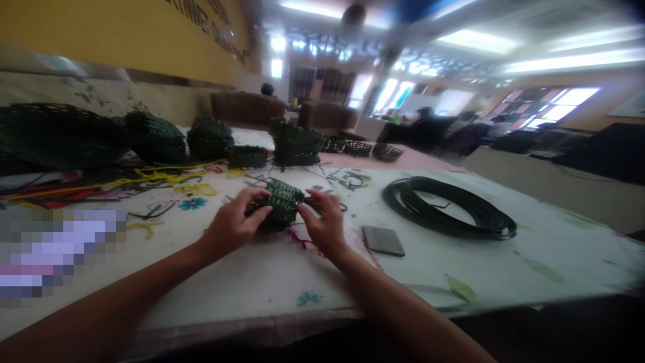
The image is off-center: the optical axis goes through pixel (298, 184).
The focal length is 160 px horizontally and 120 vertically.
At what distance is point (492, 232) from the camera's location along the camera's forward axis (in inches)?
16.76

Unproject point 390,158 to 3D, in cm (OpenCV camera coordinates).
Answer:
(51.5, -19.6, 87.7)

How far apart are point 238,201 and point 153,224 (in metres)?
0.273

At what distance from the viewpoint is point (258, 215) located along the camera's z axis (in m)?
0.238

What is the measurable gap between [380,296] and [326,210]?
17.7 centimetres

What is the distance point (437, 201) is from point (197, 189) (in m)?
0.799

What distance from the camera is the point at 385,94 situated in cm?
504.0

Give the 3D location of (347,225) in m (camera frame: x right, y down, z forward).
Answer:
(0.125, 0.135, 0.394)

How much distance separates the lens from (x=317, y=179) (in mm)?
603

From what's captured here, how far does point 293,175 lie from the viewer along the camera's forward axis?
23.91 inches

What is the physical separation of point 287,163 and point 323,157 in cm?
27.4

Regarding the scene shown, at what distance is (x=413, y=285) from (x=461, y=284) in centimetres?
10.2

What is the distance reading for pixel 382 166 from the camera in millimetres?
812

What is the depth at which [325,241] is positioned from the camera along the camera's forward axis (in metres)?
0.244

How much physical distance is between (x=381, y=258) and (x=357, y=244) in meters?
0.055

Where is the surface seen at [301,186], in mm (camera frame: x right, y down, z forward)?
(13, 10, 545)

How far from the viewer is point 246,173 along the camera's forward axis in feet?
1.917

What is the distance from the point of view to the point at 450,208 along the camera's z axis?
530 mm
